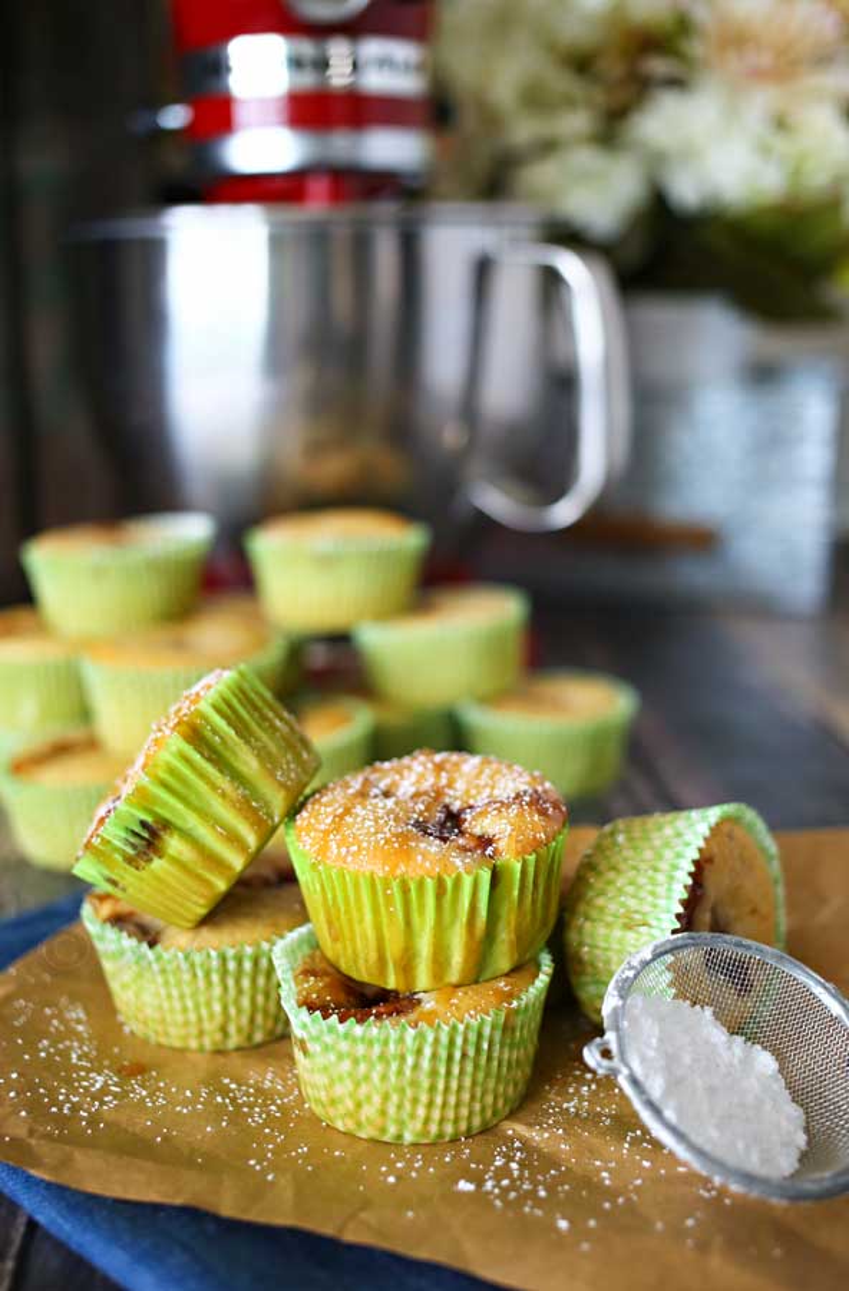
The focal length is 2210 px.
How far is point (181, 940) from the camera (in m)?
0.629
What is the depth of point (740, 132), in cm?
109.1
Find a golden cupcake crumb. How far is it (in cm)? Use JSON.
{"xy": [430, 816], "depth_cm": 61.4}
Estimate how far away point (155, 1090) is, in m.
0.602
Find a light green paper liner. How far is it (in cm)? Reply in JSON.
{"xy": [410, 1062], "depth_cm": 57.4}
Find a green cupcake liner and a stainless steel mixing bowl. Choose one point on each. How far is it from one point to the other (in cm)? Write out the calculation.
Green cupcake liner: at (432, 917), depth ~ 58.2 cm
Stainless steel mixing bowl: at (352, 360), depth ~ 93.4 cm
Gap across the image ~ 19.5 cm
Depth gap = 93.4 - 58.2 = 35.2 cm
Straight-line distance = sqrt(gap across the image**2 + depth gap**2) = sqrt(19.5**2 + 35.2**2) = 40.2 cm
